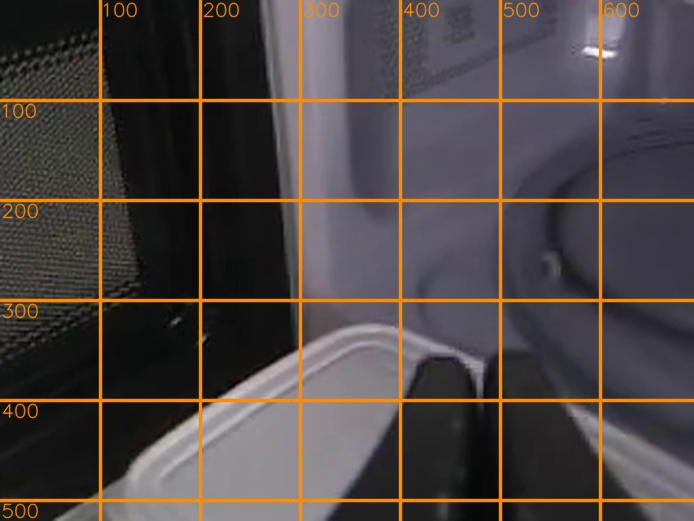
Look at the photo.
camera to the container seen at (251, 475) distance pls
37.6 cm
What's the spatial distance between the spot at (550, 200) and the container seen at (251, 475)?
23.5 cm
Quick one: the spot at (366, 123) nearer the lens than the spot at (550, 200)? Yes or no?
yes
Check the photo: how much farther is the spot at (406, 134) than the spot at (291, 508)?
13.5 cm
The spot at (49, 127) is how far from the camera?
38.8 cm
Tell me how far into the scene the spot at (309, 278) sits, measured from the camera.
46.8 cm
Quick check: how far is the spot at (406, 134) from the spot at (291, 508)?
19.5 cm
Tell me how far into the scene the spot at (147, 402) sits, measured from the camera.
44.0 cm
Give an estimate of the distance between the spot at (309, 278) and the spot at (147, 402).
8.0 cm
